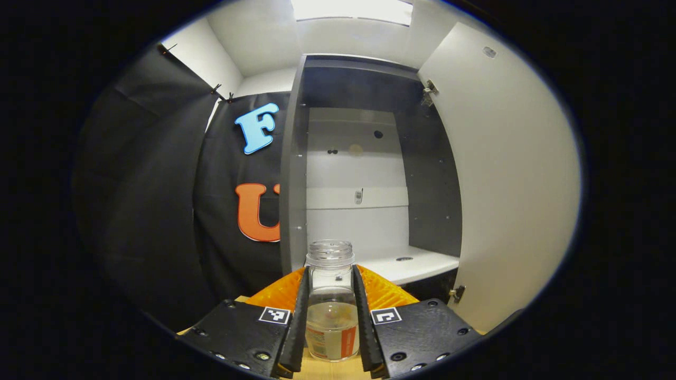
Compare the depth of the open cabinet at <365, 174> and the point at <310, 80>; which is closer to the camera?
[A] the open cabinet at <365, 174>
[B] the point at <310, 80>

[B] the point at <310, 80>

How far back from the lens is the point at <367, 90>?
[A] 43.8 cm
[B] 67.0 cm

[A] 43.8 cm

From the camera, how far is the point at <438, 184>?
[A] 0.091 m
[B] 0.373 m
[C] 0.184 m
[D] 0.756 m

[B] 0.373 m

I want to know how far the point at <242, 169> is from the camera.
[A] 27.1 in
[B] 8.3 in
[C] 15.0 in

[A] 27.1 in

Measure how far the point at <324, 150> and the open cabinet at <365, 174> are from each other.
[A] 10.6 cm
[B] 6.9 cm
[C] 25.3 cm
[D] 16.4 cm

[D] 16.4 cm

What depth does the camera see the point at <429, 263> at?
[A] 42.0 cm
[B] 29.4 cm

[B] 29.4 cm

